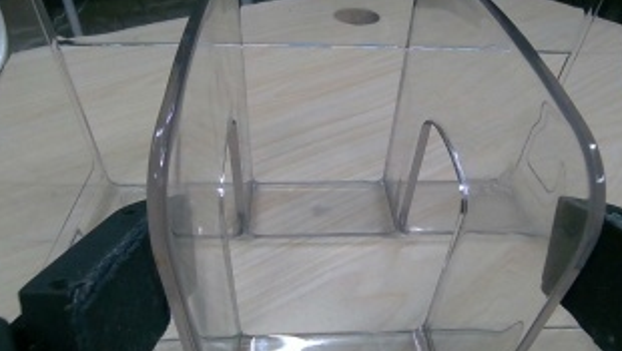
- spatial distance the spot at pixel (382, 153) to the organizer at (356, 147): 18 mm
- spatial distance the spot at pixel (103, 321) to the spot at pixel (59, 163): 236 mm
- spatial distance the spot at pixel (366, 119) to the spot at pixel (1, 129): 244 mm
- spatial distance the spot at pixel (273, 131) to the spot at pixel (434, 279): 148 mm
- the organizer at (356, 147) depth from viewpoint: 285 mm
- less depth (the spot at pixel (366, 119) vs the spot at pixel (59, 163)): the spot at pixel (59, 163)
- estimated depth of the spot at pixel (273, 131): 298 mm
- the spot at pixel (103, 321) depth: 66 mm
